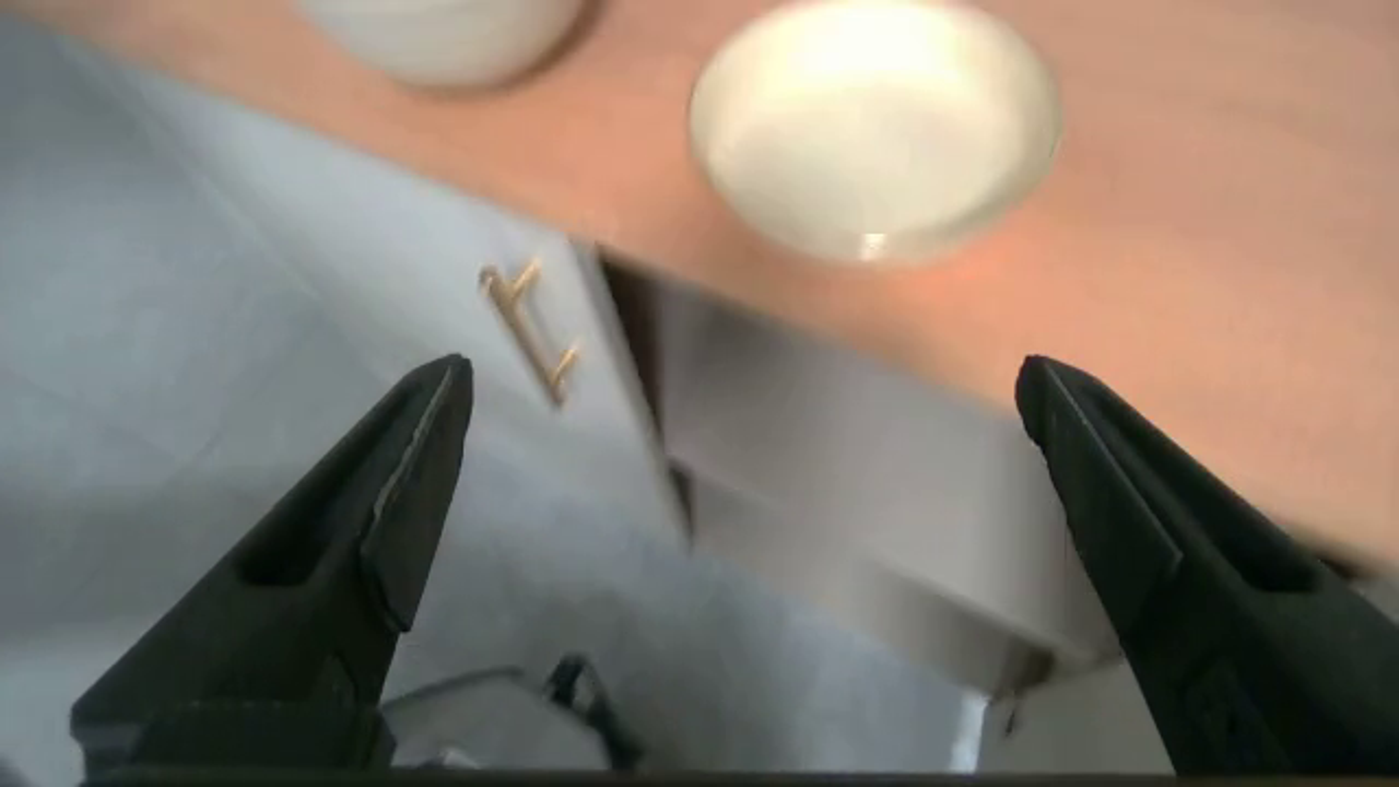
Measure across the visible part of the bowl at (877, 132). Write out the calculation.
True size ~ 16.2 cm
Opposite edges: (689, 132), (1059, 132)
Size in pixels = 1059 - 689 = 370 px
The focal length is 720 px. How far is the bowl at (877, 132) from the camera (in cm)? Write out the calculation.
Distance = focal length * true size / size in pixels = 720 * 16.2 / 370 = 31.5 cm
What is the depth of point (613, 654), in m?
0.959
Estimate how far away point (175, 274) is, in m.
0.713
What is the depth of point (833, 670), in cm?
91.2
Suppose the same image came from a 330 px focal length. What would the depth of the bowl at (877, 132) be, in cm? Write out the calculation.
Distance = focal length * true size / size in pixels = 330 * 16.2 / 370 = 14.4 cm
